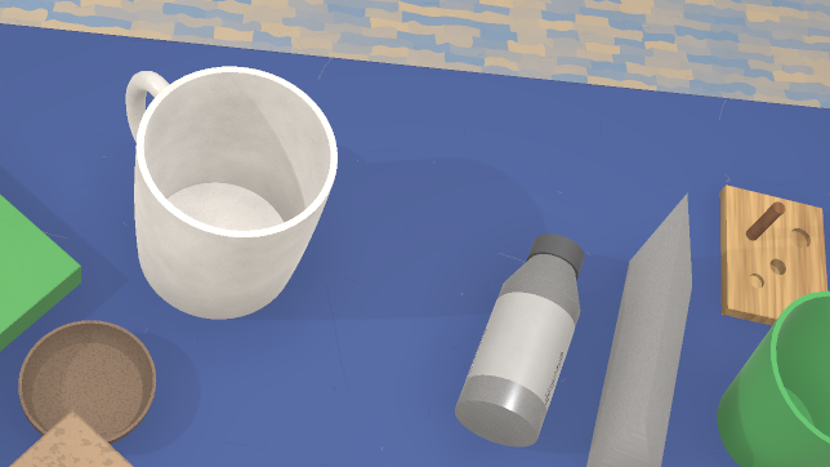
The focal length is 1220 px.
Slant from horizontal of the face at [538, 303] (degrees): 11
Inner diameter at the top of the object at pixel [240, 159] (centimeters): 9
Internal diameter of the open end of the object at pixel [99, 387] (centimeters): 6
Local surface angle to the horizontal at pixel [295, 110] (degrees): 90
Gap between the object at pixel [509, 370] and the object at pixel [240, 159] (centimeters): 10
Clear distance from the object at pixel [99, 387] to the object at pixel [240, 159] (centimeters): 3
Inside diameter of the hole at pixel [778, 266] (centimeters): 1
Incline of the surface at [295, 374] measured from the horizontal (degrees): 0
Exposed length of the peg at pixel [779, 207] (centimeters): 4
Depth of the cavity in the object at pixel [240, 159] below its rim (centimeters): 10
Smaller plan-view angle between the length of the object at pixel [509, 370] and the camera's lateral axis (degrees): 69
